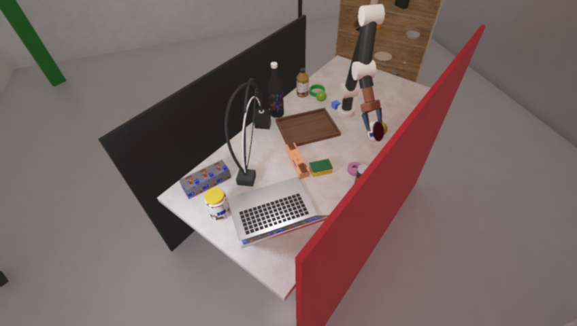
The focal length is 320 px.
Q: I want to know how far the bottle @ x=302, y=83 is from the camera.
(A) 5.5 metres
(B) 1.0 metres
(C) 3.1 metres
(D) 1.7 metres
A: D
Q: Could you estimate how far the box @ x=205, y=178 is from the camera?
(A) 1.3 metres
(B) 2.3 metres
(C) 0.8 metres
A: A
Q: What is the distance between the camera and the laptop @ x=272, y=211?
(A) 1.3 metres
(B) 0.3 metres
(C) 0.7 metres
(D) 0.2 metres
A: A
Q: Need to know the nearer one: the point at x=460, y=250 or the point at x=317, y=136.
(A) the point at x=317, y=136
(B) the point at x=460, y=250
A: A
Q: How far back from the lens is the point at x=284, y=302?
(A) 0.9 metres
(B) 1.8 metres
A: B
